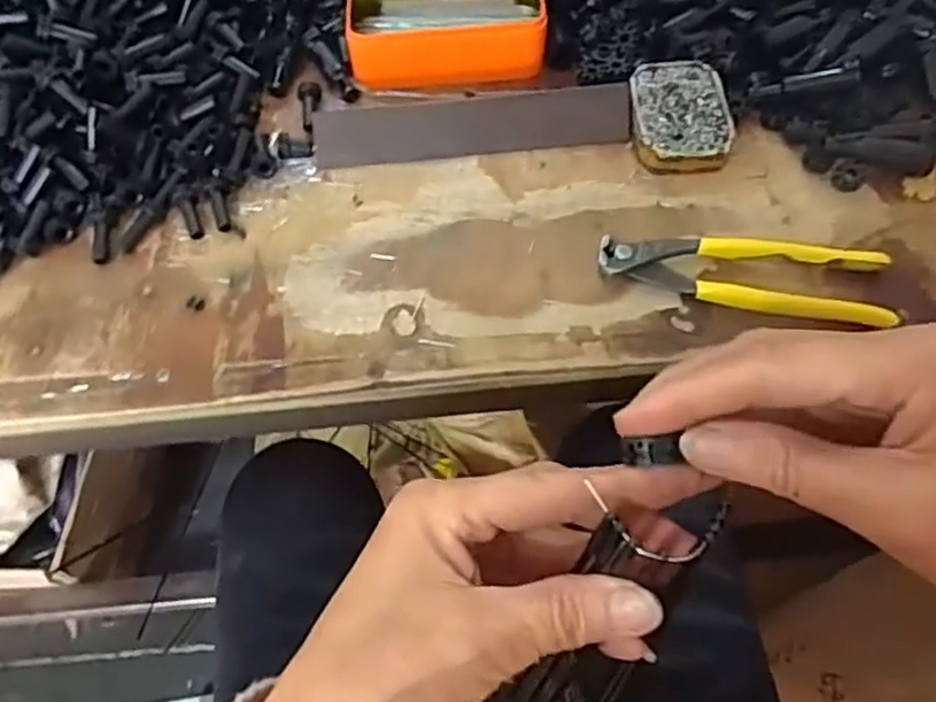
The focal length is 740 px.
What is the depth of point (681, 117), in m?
0.493
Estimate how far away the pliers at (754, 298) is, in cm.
44.2
